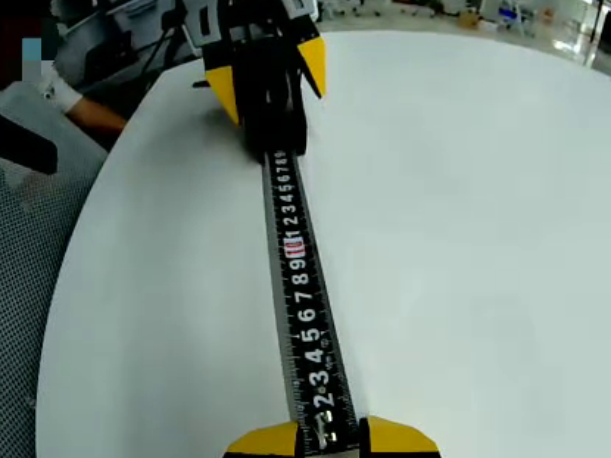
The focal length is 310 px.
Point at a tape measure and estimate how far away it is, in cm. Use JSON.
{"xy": [315, 374], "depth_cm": 12.9}
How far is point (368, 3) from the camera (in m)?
3.06
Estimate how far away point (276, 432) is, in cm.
9.0
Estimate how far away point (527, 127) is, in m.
0.26
